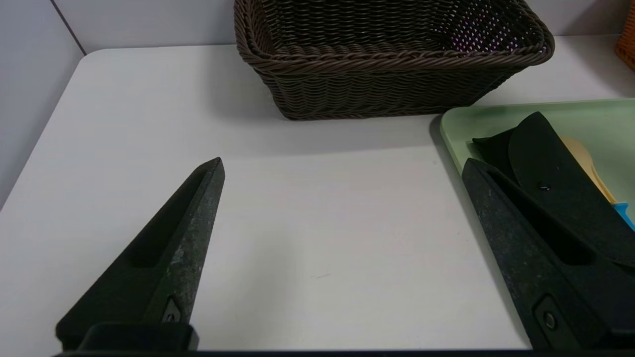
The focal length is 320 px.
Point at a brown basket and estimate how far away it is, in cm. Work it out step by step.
Pixel: (353, 58)
Edges: (243, 59), (547, 59)
Apparent span = 547 − 243 = 304 px
Physical span ≈ 26.8 cm
Distance = focal length × physical span / apparent span = 320 × 26.8 / 304 = 28.2 cm
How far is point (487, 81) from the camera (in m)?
0.31
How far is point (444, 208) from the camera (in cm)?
30.1
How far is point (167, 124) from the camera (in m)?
0.35
